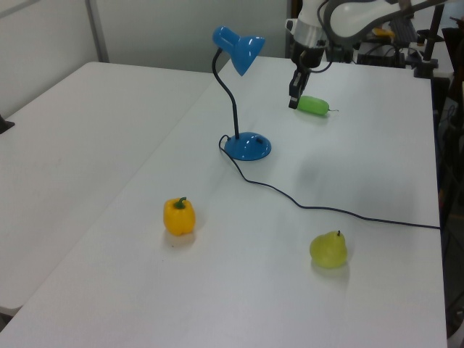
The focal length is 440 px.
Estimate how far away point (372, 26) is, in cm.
89.2
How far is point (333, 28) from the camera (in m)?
0.913
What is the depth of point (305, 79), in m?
1.115
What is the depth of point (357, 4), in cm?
87.9
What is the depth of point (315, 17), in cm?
100.6
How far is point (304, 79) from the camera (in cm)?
111.7
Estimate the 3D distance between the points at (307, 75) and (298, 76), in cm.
2.8
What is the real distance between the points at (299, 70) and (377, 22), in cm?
24.5
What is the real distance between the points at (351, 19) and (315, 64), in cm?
20.0
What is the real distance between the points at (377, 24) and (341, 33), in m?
0.072
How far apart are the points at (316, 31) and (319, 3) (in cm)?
6.1
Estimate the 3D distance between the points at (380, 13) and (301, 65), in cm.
24.6
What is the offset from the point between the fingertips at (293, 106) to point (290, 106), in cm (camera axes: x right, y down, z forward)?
-0.9, 0.0, -1.1
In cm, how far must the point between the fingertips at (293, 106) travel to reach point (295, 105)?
2.0
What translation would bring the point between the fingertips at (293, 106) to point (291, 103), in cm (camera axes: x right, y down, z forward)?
-0.8, -0.7, -1.8
